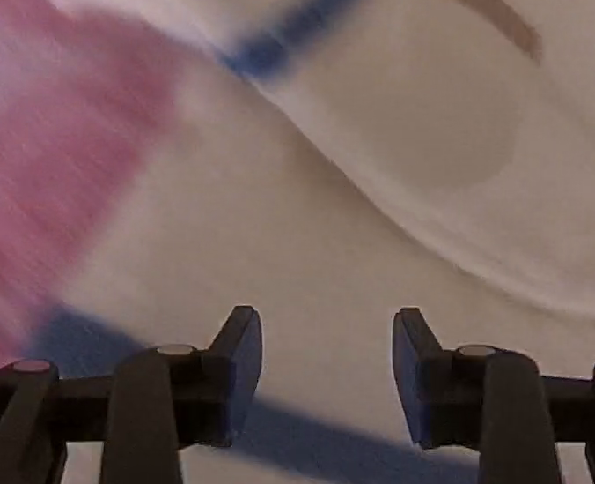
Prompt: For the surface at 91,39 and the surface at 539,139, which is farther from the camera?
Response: The surface at 539,139

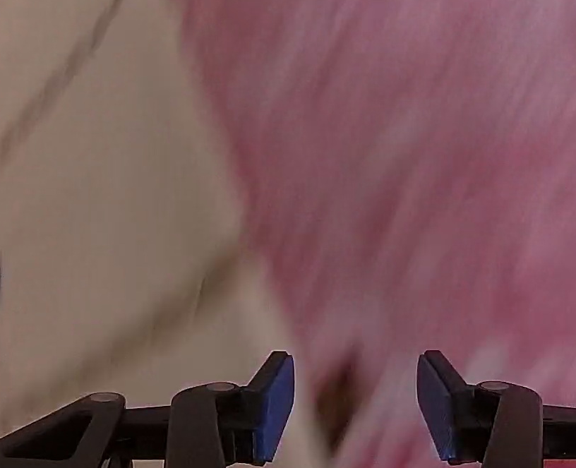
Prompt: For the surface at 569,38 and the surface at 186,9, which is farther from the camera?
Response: The surface at 186,9

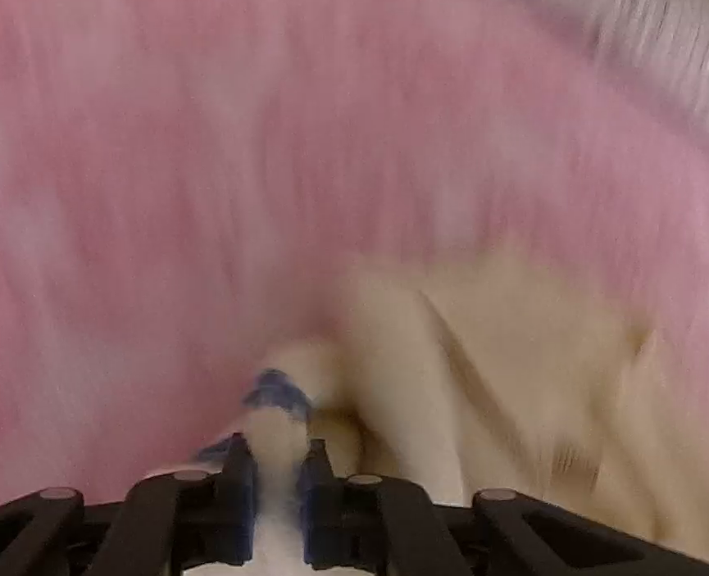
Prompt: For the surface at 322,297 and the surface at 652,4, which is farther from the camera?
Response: The surface at 652,4

